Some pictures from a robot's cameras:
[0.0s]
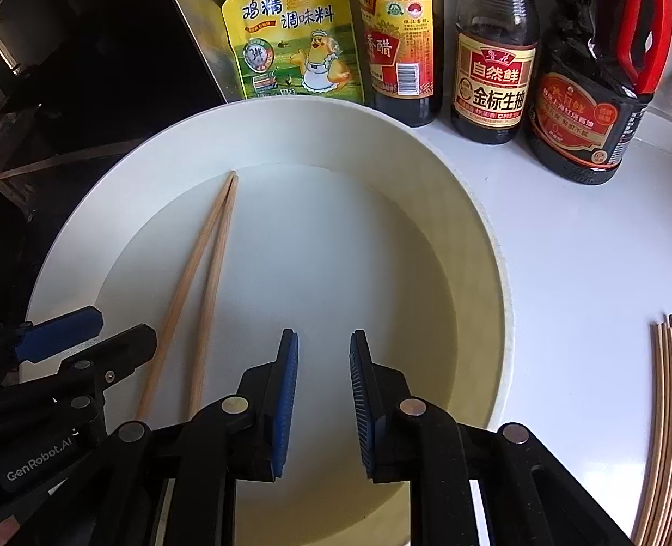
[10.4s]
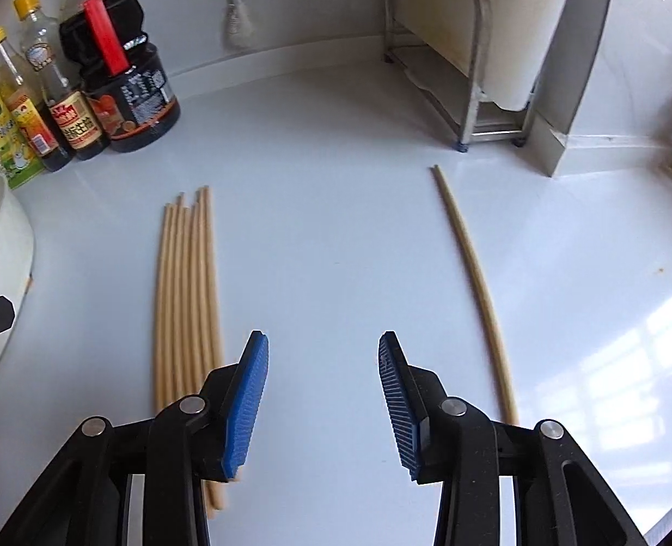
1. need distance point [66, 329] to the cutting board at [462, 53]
About 41.4 cm
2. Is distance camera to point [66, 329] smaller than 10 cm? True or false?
False
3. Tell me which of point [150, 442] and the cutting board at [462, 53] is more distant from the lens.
The cutting board at [462, 53]
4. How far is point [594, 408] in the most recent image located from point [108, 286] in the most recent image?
About 38.0 cm
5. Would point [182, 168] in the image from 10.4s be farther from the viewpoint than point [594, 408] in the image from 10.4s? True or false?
True
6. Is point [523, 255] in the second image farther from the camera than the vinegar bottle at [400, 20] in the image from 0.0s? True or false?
True
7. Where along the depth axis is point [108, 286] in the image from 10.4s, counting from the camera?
About 23.4 cm
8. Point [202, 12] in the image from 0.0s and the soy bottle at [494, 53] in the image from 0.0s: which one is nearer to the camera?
The soy bottle at [494, 53] in the image from 0.0s
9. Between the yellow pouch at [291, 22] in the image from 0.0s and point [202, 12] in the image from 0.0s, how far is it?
About 8.3 cm
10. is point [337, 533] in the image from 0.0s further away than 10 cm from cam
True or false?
True
